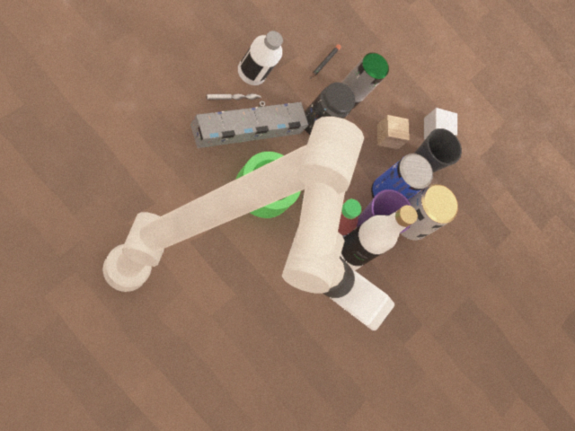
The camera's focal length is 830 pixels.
**Question:** closer to camera: pixel (30, 221) or the cube seen at (393, 132)?
**Answer:** pixel (30, 221)

**Question:** closer to camera: the bottle seen at (375, 236) or pixel (319, 55)?
**Answer:** the bottle seen at (375, 236)

**Question:** Now find how far the cube seen at (393, 132) is from pixel (363, 279).
**Answer:** approx. 2.0 feet

**Question:** I'd like the distance from the camera to the can seen at (367, 75).
**Answer:** approx. 4.8 feet

**Question:** How far do you reckon the bottle seen at (375, 236) is from pixel (316, 101)?
**Answer:** approx. 0.9 feet

**Question:** Please estimate how far pixel (347, 409) lies from the can seen at (367, 75).
**Answer:** approx. 1.9 feet

**Question:** Q: distance between pixel (319, 55) and pixel (112, 338)?
**Answer:** approx. 2.2 feet

**Question:** i need the depth for pixel (316, 101)
**Answer:** approx. 4.8 feet

